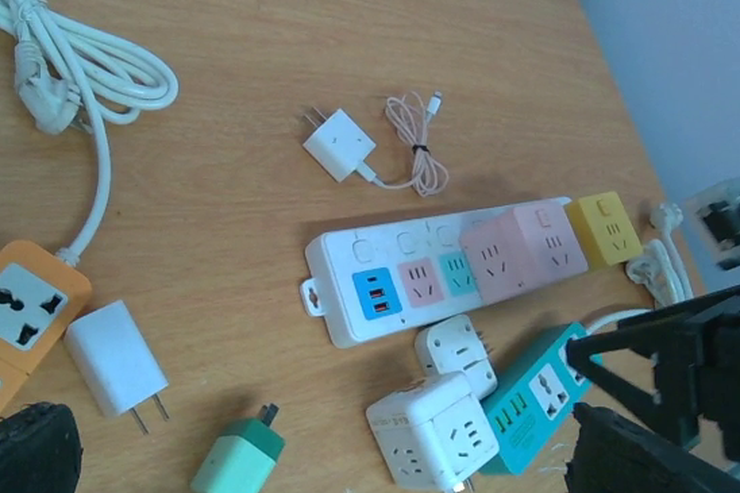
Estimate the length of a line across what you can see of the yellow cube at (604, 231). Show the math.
Real size ≈ 5.7 cm
Opposite edges: (589, 196), (618, 262)
Size in the image = √((618 − 589)² + (262 − 196)²) = 72 px
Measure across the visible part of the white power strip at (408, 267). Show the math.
Real size ≈ 7.9 cm
Opposite edges: (402, 222), (418, 326)
Size in the image = √((418 − 402)² + (326 − 222)²) = 105 px
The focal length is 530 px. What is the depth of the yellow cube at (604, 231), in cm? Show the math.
Distance = focal length × real size ÷ size in the image = 530 × 5.7 ÷ 72 = 42.0 cm
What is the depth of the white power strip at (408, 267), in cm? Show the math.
Distance = focal length × real size ÷ size in the image = 530 × 7.9 ÷ 105 = 39.9 cm
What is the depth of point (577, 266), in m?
0.390
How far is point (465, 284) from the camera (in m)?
0.412
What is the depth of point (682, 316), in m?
0.265
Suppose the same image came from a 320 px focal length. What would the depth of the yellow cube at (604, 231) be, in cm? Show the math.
Distance = focal length × real size ÷ size in the image = 320 × 5.7 ÷ 72 = 25.3 cm
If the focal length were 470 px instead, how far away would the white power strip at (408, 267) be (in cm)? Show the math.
Distance = focal length × real size ÷ size in the image = 470 × 7.9 ÷ 105 = 35.4 cm
